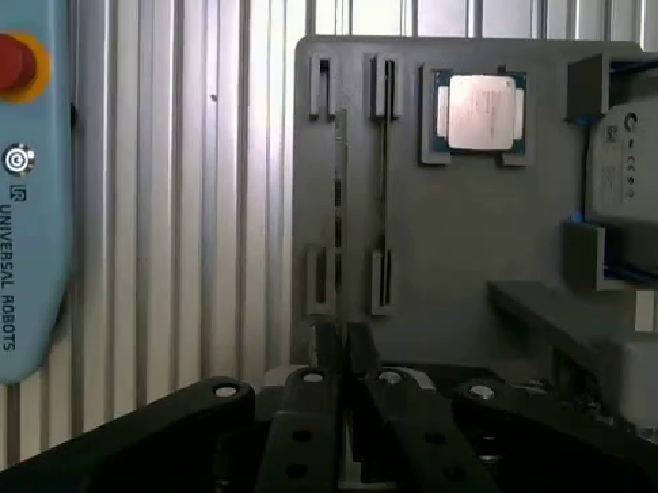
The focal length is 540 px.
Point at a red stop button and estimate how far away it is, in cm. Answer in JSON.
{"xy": [2, 59], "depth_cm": 26.2}
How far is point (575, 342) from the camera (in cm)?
21.2
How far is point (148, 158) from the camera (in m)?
0.325
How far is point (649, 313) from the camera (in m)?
0.323
